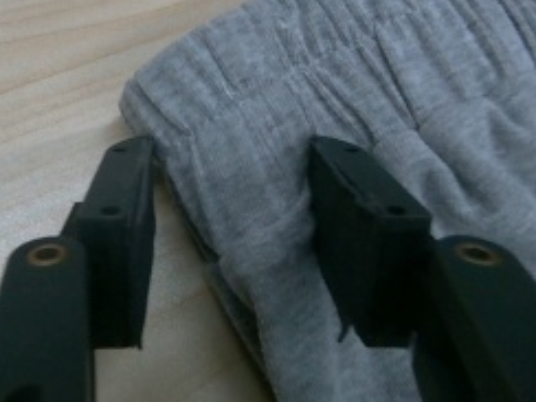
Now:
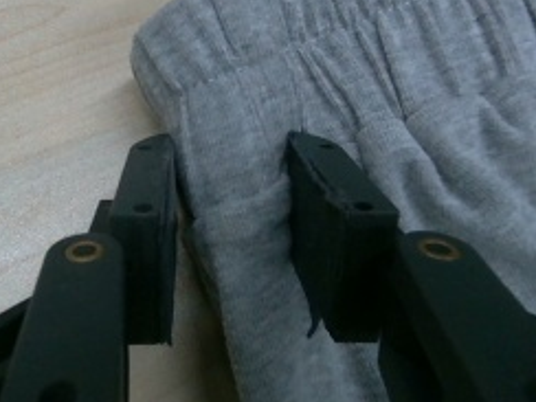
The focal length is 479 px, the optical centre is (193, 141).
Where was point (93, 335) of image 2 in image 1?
on the gripper
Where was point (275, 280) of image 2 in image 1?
moved
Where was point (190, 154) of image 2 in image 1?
moved
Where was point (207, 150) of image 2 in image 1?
moved
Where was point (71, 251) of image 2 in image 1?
on the gripper
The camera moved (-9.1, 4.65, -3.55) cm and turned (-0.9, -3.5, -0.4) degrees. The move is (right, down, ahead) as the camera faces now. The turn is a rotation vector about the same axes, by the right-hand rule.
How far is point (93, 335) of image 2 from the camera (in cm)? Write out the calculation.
Match in image 1: it moves with the camera, so can't triangulate
Depth ≈ 5.1 cm
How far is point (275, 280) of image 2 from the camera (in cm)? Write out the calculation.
Match in image 1: it moved, so can't triangulate
Depth ≈ 8.9 cm
